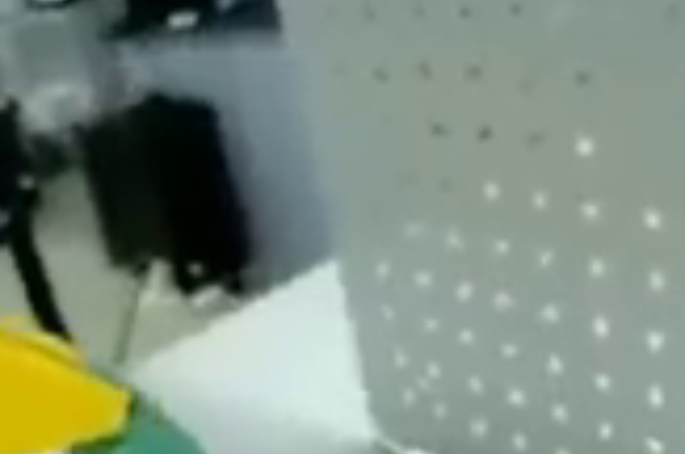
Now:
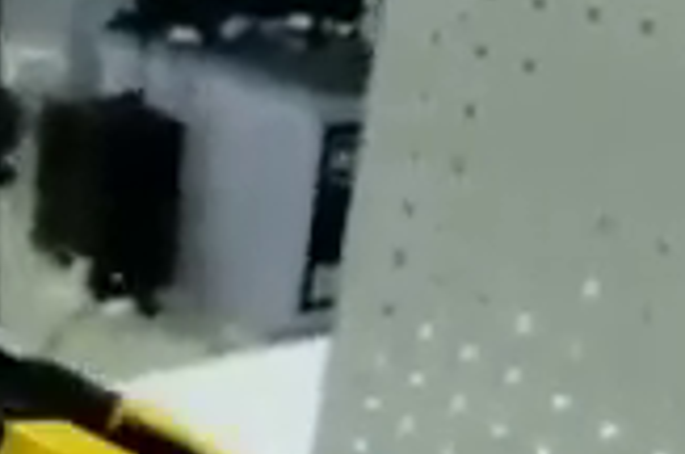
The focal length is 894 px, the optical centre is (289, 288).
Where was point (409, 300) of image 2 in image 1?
[377, 155]
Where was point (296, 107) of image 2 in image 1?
hidden
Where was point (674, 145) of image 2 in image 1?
out of view
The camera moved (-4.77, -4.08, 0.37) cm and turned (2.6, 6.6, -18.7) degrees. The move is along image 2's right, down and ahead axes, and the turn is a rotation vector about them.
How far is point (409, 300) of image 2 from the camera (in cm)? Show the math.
Match in image 1: (377, 155)
Lens distortion: small
Without the rotation = (377, 155) rotated by (-2.6, -6.6, 18.7) degrees = (306, 215)
Parallax in x = 306 - 409 = -103 px
Pixels from centre = 306 - 289 = 17 px
Depth = (focal length * move right - pixels from centre * move ahead) / parallax = (894 * (-4.77) - 17 * 0.37) / (-103) = (-4264.38 - 6.29) / (-103) = -4270.67 / (-103) = 41.5 cm
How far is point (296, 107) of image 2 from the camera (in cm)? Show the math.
Match in image 1: hidden, so can't triangulate
Estimated depth ~ 232.1 cm
